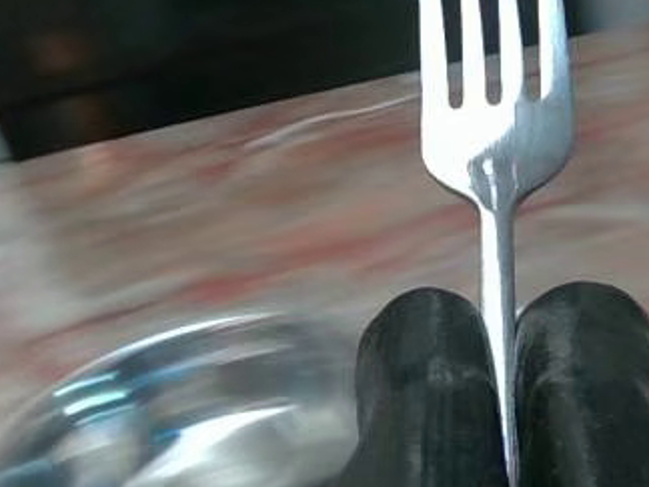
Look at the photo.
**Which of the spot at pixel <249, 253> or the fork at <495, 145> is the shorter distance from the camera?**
The fork at <495, 145>, I think.

